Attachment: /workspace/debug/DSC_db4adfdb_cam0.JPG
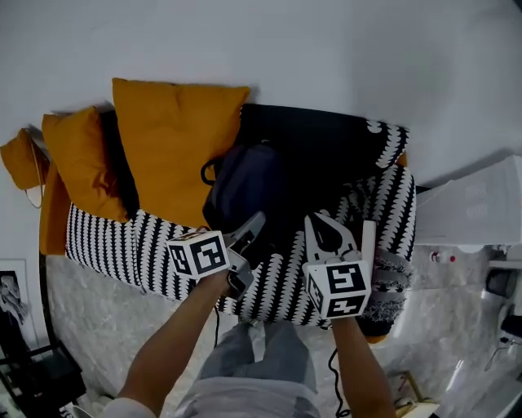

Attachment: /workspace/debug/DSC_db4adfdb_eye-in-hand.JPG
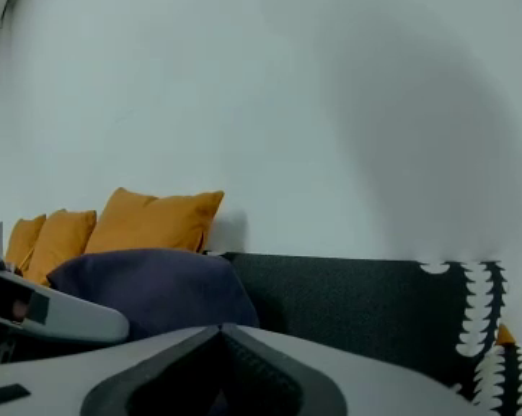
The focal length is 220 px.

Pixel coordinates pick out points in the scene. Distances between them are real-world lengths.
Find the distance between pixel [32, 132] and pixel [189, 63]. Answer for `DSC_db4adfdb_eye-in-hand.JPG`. 125.3 cm
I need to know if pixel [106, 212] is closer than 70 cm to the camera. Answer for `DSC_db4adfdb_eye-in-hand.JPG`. yes
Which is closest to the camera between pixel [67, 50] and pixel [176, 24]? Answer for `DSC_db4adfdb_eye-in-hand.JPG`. pixel [176, 24]
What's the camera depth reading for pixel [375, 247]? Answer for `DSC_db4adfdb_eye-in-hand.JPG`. 35.2 cm
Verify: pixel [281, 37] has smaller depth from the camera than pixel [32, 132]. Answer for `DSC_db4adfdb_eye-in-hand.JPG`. yes
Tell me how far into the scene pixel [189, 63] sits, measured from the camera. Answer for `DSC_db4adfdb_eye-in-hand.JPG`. 40.4 cm
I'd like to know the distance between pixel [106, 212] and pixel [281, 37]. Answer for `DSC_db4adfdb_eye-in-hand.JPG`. 55.8 cm
